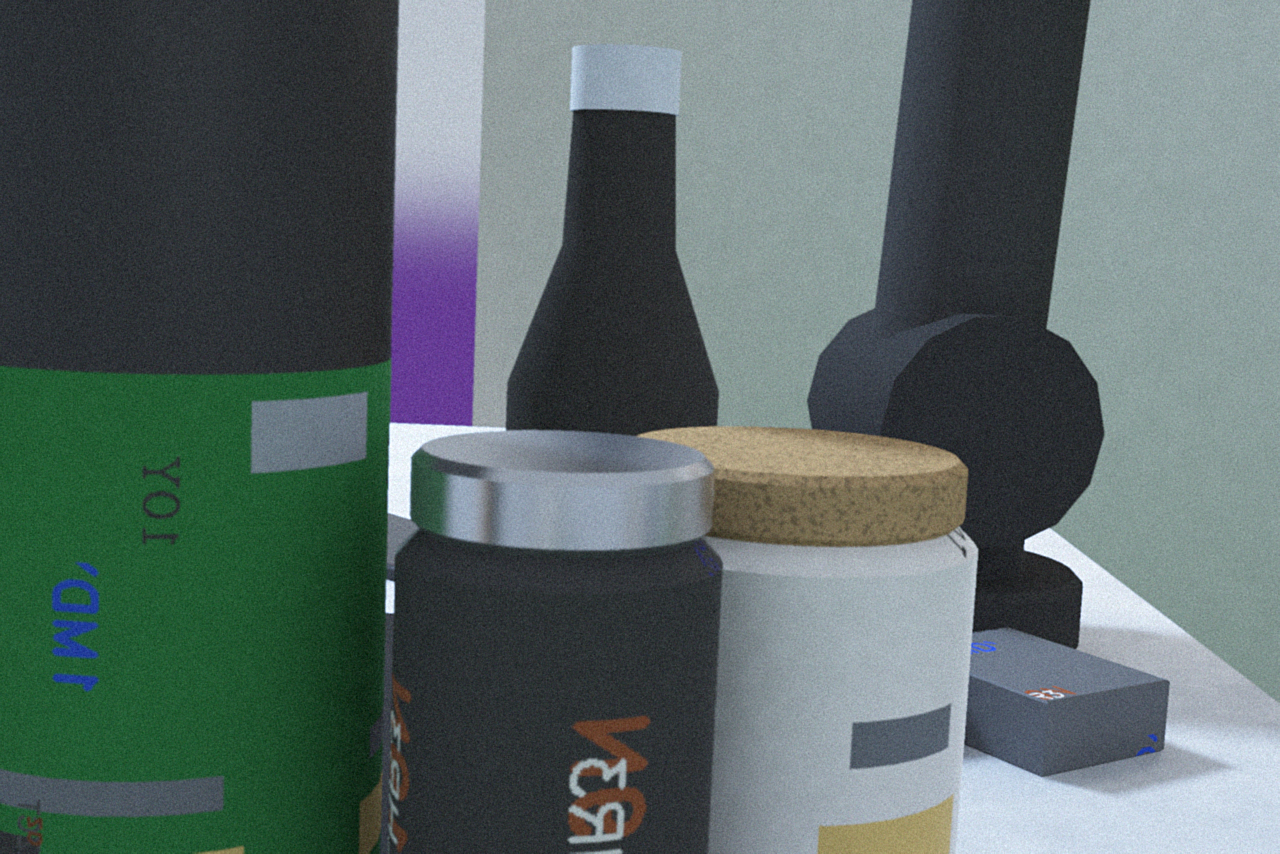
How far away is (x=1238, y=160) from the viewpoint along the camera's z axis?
344.5 cm

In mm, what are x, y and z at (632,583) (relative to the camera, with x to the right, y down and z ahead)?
(-1, 27, 274)

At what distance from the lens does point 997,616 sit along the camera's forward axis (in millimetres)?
669

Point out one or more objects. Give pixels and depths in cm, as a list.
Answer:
- box [1058, 705]: 54.9 cm

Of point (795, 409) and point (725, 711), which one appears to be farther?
point (795, 409)

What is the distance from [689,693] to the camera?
285mm

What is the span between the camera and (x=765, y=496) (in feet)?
1.065

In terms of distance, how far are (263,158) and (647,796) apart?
0.431ft

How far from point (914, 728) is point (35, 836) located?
17.5cm

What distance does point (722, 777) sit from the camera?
0.330 meters

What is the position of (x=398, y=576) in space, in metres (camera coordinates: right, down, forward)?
(-0.044, 0.027, 0.289)

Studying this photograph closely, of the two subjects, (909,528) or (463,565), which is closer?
(463,565)

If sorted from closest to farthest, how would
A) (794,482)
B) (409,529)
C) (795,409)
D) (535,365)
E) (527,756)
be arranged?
(527,756), (794,482), (535,365), (409,529), (795,409)

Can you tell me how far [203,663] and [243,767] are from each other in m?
0.022

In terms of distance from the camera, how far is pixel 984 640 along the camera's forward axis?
0.625m

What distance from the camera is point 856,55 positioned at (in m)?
4.298

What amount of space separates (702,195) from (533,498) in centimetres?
460.5

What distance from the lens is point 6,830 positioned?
0.290m
